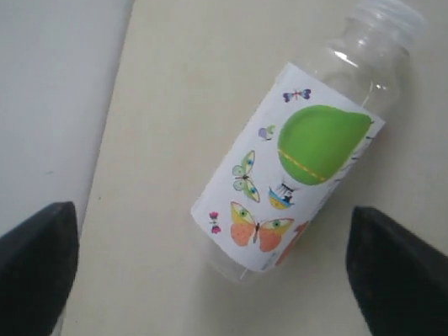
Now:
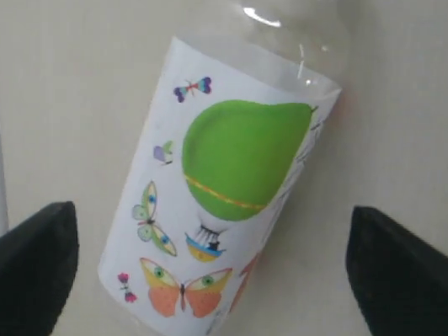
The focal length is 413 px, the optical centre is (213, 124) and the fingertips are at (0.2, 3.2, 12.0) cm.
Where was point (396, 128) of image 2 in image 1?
[420, 157]
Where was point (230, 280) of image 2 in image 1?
[289, 229]
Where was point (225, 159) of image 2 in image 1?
[309, 142]
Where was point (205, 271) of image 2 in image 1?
[277, 216]
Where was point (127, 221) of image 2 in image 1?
[226, 176]
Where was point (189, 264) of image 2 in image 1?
[267, 209]
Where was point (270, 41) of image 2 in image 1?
[351, 76]
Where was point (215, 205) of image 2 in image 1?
[295, 171]
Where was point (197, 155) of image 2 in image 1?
[290, 136]
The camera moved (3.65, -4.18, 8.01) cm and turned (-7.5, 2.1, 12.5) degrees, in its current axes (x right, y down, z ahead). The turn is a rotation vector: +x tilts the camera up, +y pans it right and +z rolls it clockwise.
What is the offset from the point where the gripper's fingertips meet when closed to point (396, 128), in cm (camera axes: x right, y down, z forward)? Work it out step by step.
Same point in image 1: (420, 157)
Lens distortion: small
Without the rotation = (420, 157) rotated by (7.5, -2.1, -12.5) degrees = (399, 60)
Shift in y = 60 - 128 = -68 px
Pixels from centre = 60 - 124 = -64 px
Depth = (focal length * move down - pixels from centre * move ahead) / shift = (413 * (-4.18) - (-64) * 8.01) / (-68) = (-1726.34 - (-512.64)) / (-68) = -1213.7 / (-68) = 17.8 cm
Right of the camera = (x - centre x) * depth / focal length = (396 - 213) * 17.8 / 413 = 7.9 cm
Down from the camera = (y - centre y) * depth / focal length = (128 - 124) * 17.8 / 413 = 0.2 cm
Offset = (right, down, depth) - fingertips = (7.9, 0.2, 17.8) - (0.2, 3.2, 12.0) = (7.7, -3.0, 5.8) cm
Between the fingers? no
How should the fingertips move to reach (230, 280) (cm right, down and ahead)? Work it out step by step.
Same point in image 1: (289, 229)
Lens distortion: small
Without the rotation = (289, 229) rotated by (7.5, -2.1, -12.5) degrees = (287, 156)
Shift in y = 156 - 280 = -124 px
Pixels from centre = 156 - 124 = 32 px
Depth = (focal length * move down - pixels from centre * move ahead) / shift = (413 * (-4.18) - 32 * 8.01) / (-124) = (-1726.34 - 256.32) / (-124) = -1982.66 / (-124) = 16.0 cm
Right of the camera = (x - centre x) * depth / focal length = (230 - 213) * 16.0 / 413 = 0.7 cm
Down from the camera = (y - centre y) * depth / focal length = (280 - 124) * 16.0 / 413 = 6.0 cm
Offset = (right, down, depth) - fingertips = (0.7, 6.0, 16.0) - (0.2, 3.2, 12.0) = (0.5, 2.8, 4.0) cm
Between the fingers? no
